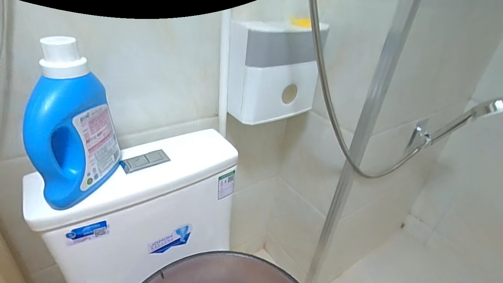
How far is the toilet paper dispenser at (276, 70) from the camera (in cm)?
66.2
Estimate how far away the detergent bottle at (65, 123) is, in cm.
41.2
